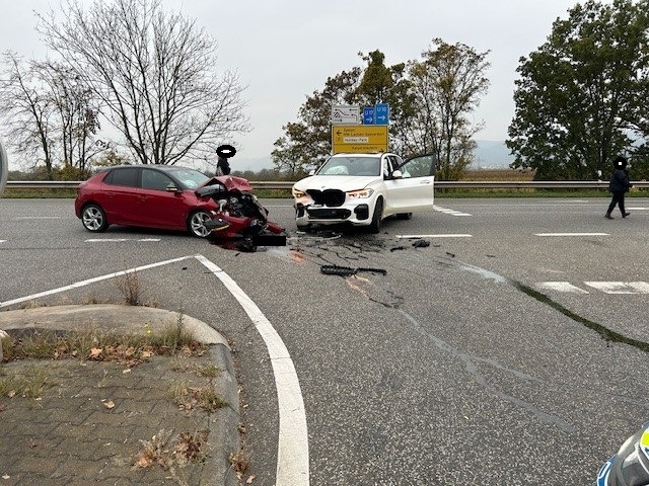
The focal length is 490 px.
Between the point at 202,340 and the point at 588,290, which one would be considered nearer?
the point at 202,340

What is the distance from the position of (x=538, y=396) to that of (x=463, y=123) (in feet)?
82.2

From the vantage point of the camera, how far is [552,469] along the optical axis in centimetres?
265

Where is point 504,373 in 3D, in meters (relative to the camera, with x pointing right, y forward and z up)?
(1.41, 3.83, -1.02)

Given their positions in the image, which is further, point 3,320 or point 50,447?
point 3,320

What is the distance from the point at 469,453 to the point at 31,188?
2485cm

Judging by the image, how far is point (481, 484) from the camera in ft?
8.28

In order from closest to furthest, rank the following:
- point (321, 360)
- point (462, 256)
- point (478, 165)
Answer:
point (321, 360) < point (462, 256) < point (478, 165)

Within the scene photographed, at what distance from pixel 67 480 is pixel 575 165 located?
3597 cm

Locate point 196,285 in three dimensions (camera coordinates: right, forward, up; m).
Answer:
(-1.70, 6.47, -0.56)

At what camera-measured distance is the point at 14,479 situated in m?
2.38

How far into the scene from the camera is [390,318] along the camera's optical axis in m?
5.16

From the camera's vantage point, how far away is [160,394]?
3.25 metres

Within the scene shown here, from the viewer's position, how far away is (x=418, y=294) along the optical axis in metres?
6.09

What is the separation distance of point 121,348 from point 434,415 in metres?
2.47

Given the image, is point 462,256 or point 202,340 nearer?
point 202,340

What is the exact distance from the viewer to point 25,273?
7102mm

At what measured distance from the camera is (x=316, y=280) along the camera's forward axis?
6750mm

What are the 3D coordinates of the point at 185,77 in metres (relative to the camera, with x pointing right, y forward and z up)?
(-6.61, 23.19, 7.86)

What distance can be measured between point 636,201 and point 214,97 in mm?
18649

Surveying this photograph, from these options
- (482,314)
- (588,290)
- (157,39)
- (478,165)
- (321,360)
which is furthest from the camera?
(478,165)

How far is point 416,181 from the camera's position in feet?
38.5

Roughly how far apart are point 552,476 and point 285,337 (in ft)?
8.39
